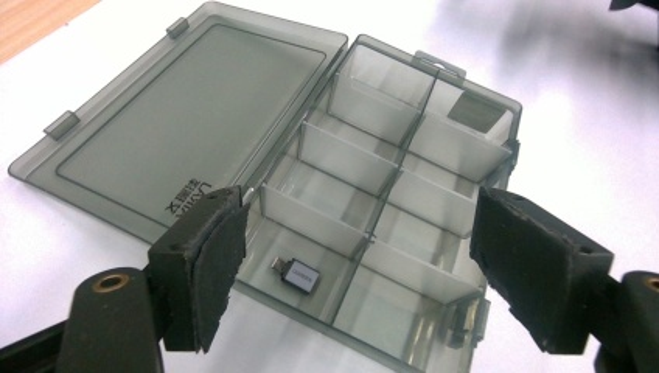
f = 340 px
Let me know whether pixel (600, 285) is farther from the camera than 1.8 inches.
Yes.
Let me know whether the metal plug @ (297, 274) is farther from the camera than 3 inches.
Yes.
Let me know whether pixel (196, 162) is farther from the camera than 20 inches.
No.
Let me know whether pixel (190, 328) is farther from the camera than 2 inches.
Yes.
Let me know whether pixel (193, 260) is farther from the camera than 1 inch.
Yes.
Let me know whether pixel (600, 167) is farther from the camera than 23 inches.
No.
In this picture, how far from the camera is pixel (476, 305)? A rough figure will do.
~7 inches.
